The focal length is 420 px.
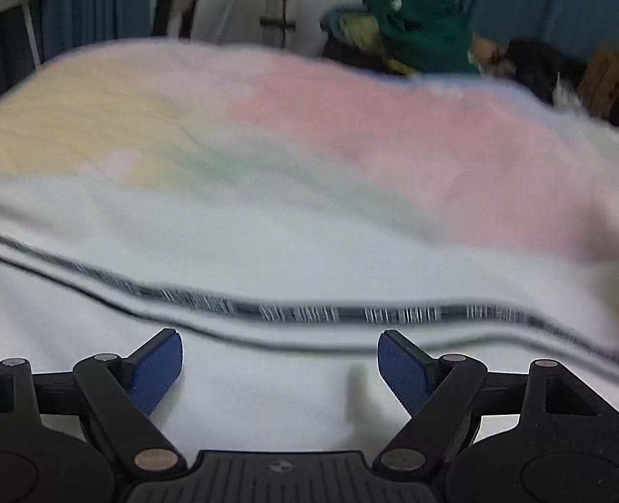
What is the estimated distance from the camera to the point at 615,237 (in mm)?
407

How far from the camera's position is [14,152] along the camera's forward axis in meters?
0.314

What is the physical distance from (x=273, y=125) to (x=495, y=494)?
1.316ft

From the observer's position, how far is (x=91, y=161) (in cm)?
32.1

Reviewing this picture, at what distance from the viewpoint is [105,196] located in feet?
0.772

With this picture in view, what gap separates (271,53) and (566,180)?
1.376 feet

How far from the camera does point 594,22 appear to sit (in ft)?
4.750

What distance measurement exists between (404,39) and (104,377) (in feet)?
4.297

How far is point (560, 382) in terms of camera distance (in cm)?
8.5

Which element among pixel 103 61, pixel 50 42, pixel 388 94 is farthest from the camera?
pixel 50 42

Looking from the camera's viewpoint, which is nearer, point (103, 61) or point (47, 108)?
point (47, 108)

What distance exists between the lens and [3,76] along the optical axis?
151.0 cm

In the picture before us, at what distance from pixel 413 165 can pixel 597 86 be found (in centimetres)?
169.1

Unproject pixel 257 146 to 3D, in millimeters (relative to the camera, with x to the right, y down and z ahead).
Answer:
(-48, -98, 383)

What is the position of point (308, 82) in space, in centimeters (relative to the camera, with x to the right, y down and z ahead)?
(0.0, -20.5, 48.7)

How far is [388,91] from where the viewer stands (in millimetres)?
529

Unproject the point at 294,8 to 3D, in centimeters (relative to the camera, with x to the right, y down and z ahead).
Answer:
(-3.3, -65.5, 100.5)

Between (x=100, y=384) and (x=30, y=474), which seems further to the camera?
(x=100, y=384)

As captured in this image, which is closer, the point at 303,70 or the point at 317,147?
the point at 317,147

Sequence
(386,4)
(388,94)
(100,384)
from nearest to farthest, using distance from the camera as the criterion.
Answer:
(100,384)
(388,94)
(386,4)

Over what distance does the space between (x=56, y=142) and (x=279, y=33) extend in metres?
0.927

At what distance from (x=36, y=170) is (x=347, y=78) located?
39.6 centimetres

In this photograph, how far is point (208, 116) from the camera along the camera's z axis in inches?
15.58
